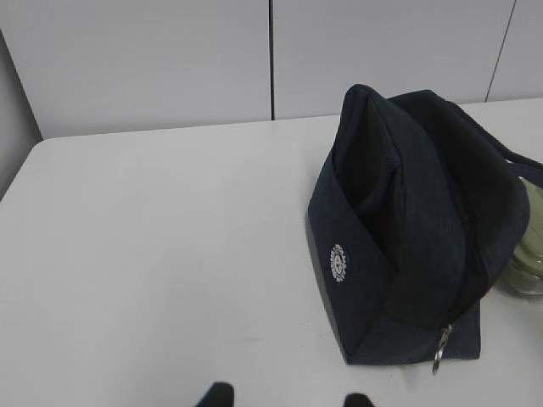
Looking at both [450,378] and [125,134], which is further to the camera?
[125,134]

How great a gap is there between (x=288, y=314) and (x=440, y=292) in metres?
0.143

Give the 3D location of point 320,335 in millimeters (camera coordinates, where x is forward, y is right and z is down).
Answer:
(370, 41, 127)

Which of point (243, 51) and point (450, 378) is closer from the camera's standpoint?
point (450, 378)

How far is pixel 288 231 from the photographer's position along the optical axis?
0.459 meters

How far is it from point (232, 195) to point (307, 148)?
13.4 centimetres

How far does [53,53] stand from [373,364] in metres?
0.539

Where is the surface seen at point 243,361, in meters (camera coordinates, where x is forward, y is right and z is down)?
(0.354, -0.026, 0.143)

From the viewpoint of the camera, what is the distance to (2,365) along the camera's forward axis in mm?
353

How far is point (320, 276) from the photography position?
42.0 centimetres

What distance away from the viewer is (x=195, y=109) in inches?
25.15

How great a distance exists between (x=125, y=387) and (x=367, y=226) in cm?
23.6

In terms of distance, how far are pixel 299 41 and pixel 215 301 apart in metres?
0.381

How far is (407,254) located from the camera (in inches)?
11.35

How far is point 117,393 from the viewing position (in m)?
0.337

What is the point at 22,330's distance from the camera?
0.377 m

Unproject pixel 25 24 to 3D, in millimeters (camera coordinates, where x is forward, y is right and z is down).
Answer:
(528, -314, -211)

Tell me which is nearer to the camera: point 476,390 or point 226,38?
point 476,390

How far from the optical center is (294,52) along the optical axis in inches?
23.58

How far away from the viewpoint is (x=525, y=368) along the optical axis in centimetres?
35.1

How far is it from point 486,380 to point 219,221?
0.965 feet
